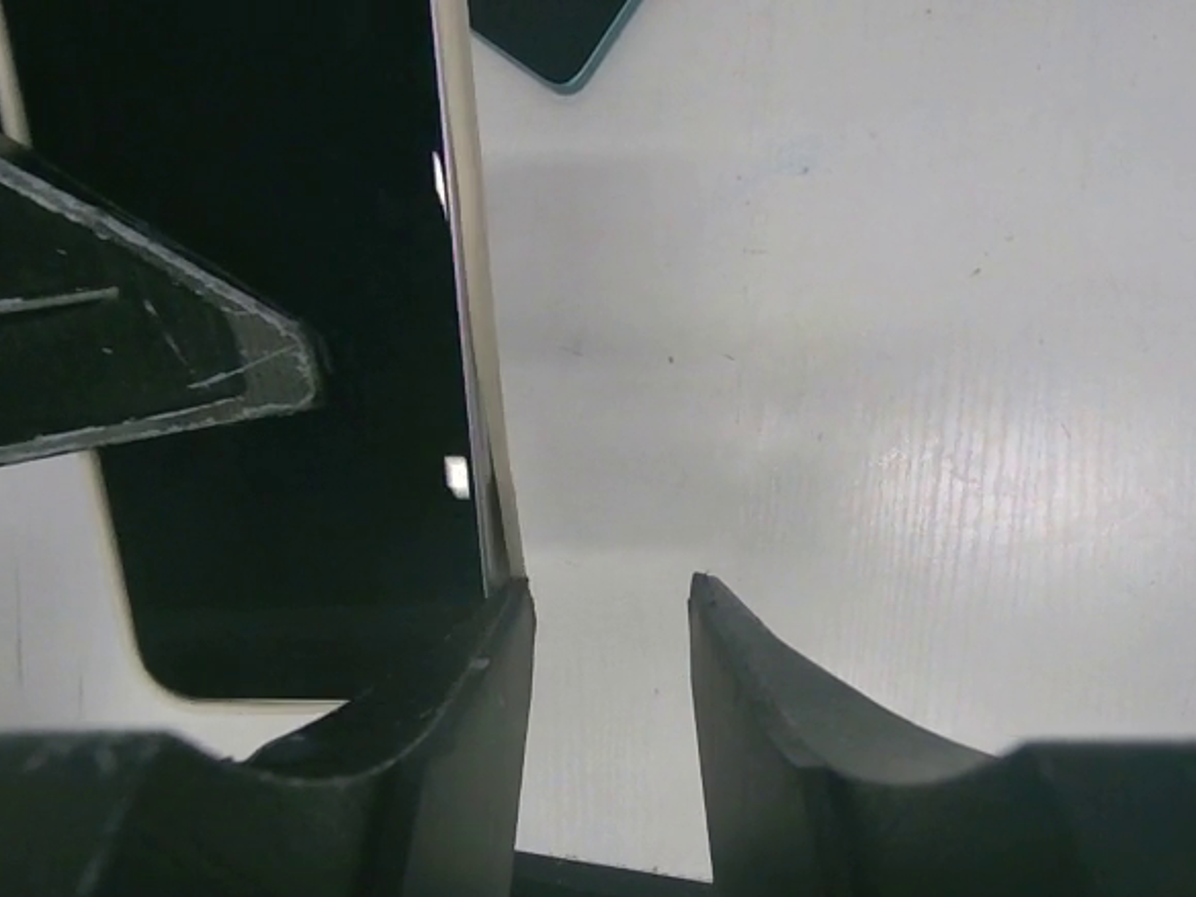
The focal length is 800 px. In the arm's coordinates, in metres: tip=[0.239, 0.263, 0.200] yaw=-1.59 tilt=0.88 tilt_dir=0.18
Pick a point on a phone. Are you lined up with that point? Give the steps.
Phone: pixel (291, 142)
Where the gripper would land if lowered vertically: (726, 532)
Error right in the picture ≈ -0.043 m
Error up in the picture ≈ 0.076 m
Picture right, in the arm's axes = (cos(yaw), sin(yaw)) = (cos(-1.59), sin(-1.59)) = (-0.019, -1.000)
Picture up, in the arm's axes = (-sin(yaw), cos(yaw)) = (1.000, -0.019)
Move = error right × picture right + error up × picture up = -0.043 × (-0.019, -1.000) + 0.076 × (1.000, -0.019) = (0.077, 0.042) m
New position = tip + move = (0.239, 0.263) + (0.077, 0.042) = (0.316, 0.305) m
Length of the move = √(0.077² + 0.042²) = 0.088 m
Lined up (within 0.02 m)? 0.088 ≥ 0.02, so no
